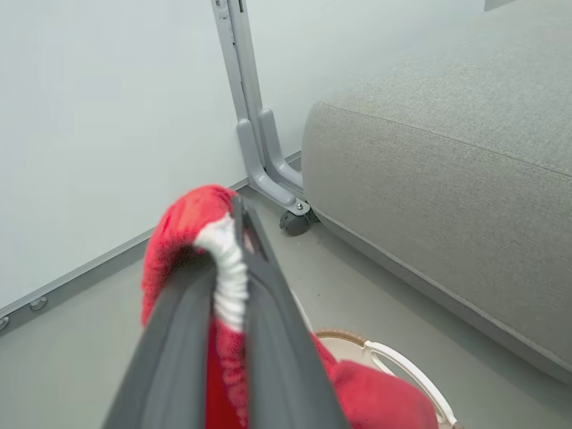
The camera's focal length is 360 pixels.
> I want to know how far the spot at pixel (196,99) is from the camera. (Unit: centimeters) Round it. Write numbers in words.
Seventy-five centimetres.
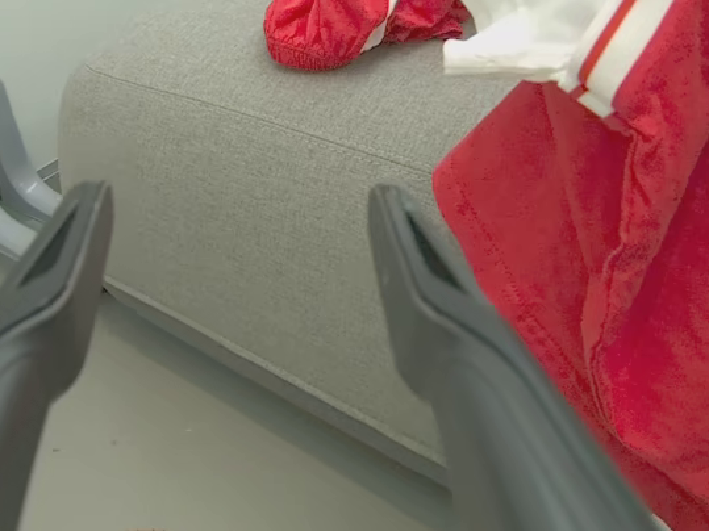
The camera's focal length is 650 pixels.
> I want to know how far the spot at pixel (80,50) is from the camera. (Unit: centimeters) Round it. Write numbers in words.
Eighty-one centimetres.
